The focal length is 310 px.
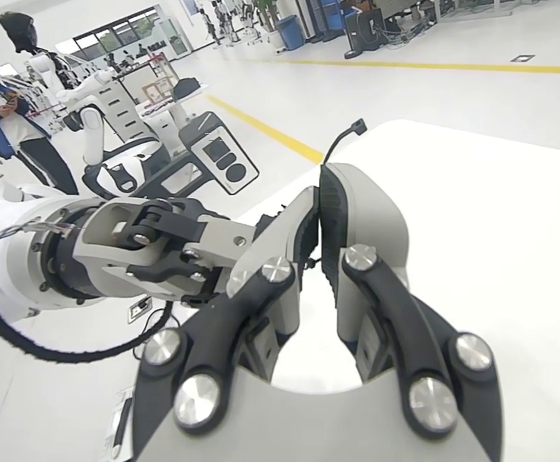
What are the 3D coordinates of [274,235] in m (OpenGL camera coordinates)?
(-0.001, 0.000, -0.102)

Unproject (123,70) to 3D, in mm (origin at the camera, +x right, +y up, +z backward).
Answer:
(-1374, 1437, -2736)

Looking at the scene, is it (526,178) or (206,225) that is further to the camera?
(526,178)

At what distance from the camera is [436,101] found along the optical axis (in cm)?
198.0

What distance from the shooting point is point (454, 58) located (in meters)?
2.33

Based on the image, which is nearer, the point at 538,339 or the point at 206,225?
the point at 206,225

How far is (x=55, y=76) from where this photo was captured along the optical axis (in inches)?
86.72

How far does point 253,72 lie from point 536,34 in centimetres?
354.3

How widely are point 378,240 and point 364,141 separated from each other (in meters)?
0.63

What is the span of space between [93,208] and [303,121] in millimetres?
2573

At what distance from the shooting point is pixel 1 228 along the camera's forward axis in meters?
0.23

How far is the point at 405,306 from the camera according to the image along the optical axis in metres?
0.07

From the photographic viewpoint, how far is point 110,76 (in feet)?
8.27

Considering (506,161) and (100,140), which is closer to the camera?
(506,161)

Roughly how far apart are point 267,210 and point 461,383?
0.57m

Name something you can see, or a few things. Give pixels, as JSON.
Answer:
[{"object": "zip tie", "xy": [342, 139]}]

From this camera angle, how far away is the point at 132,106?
2.89 metres

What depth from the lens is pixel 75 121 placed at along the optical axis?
2.66m
